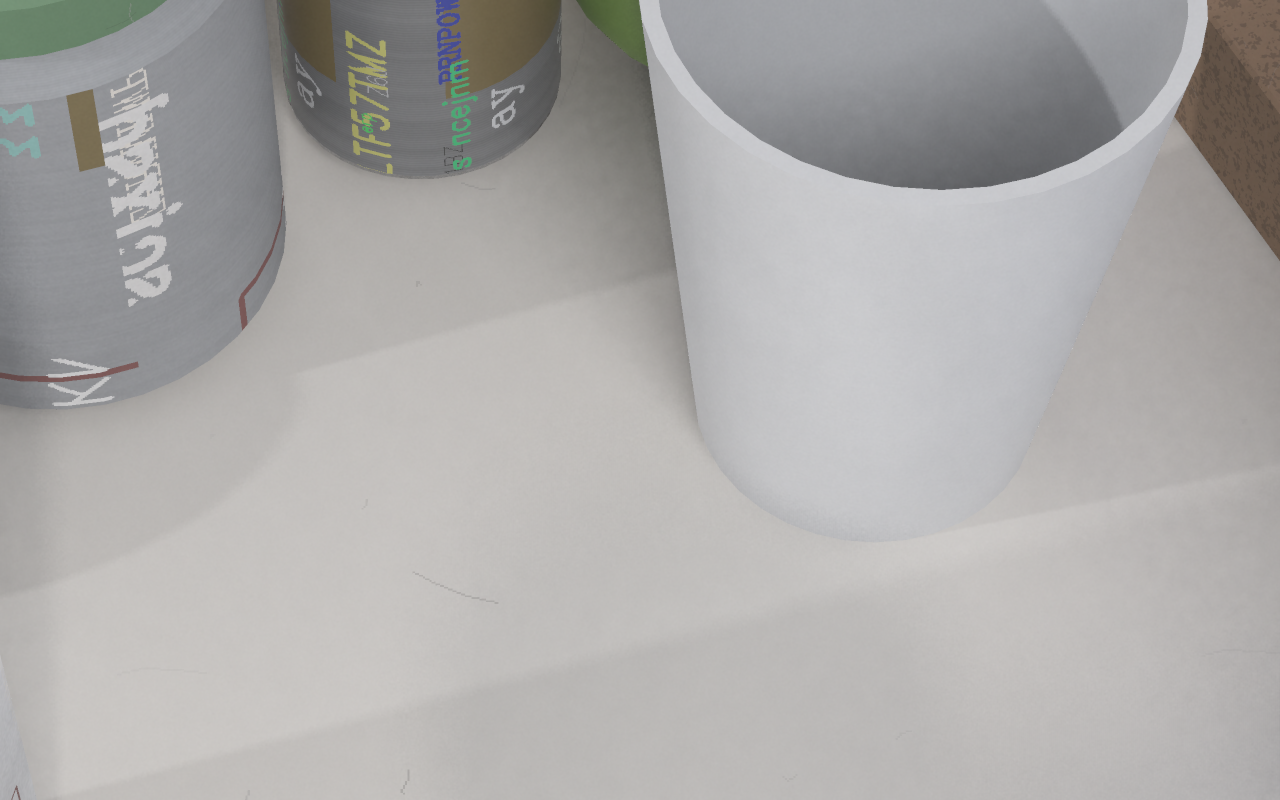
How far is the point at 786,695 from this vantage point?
573mm

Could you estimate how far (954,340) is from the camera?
1.736ft

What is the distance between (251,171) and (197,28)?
1.89 inches

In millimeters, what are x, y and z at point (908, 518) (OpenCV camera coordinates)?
(47, 21, 584)

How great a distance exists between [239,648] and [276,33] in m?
0.14

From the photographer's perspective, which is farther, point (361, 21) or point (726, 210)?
point (361, 21)

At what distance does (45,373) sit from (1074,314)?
0.18 m

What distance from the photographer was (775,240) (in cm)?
51.4

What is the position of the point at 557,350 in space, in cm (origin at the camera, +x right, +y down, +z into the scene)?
(-1.5, -0.9, 61.4)

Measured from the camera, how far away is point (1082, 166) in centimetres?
49.8

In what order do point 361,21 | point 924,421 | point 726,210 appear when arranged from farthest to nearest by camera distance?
point 361,21 > point 924,421 > point 726,210

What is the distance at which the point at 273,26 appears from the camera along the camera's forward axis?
657 mm

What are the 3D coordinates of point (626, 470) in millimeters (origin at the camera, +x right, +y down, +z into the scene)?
(-2, 13, 599)

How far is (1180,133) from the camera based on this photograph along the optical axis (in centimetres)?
64.7

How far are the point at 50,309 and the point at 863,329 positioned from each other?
5.63 inches

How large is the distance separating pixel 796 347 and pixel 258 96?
0.11 metres

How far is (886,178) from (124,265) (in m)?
0.14

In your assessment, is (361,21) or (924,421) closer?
(924,421)

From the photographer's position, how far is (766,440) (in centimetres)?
57.2

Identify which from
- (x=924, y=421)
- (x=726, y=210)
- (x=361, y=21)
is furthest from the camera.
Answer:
(x=361, y=21)

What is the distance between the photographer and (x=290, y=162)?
638 mm

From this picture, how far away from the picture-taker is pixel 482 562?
0.59 metres

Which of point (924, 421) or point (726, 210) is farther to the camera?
point (924, 421)
